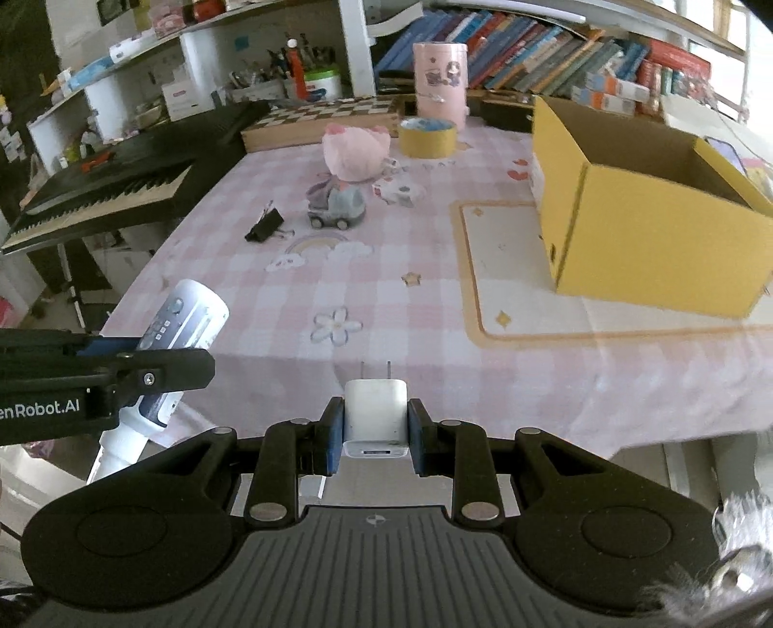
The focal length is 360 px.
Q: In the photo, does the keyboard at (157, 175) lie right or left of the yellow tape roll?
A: left
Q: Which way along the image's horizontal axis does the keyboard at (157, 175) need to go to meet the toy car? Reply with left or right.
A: right
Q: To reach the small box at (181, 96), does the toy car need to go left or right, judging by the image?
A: left
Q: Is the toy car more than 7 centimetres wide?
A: No
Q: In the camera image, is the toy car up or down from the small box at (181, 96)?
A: down
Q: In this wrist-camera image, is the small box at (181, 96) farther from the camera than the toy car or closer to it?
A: farther
